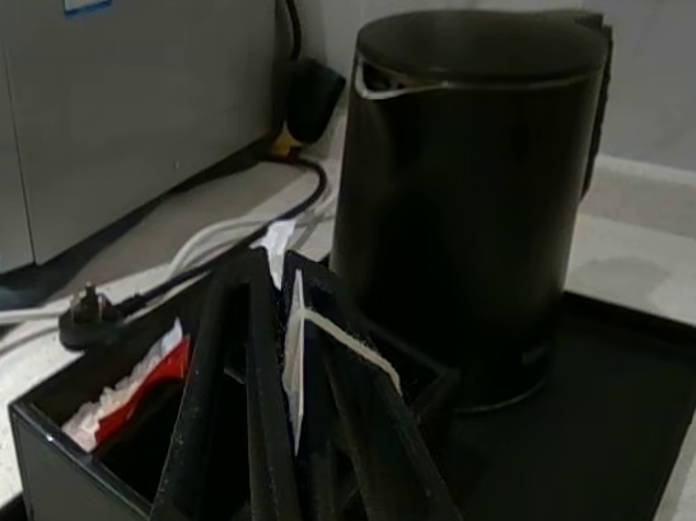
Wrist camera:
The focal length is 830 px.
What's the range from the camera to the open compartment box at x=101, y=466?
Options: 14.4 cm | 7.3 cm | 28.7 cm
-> 28.7 cm
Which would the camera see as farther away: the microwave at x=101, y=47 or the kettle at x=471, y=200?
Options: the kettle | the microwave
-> the microwave
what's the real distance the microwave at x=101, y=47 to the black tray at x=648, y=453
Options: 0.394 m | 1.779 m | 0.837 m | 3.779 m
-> 0.394 m
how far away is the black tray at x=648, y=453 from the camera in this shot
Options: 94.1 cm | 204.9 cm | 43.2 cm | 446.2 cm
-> 43.2 cm
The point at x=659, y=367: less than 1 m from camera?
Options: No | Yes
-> Yes
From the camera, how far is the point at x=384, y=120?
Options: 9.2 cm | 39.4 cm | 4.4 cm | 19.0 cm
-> 39.4 cm
